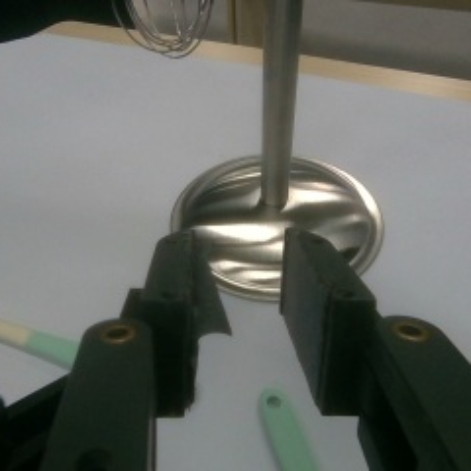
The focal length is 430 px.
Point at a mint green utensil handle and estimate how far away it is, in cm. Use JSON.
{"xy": [55, 348], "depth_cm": 25.0}
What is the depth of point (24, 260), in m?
0.304
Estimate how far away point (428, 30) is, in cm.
200.0
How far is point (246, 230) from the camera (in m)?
0.296
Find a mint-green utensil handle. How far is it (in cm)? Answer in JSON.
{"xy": [281, 424], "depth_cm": 20.4}
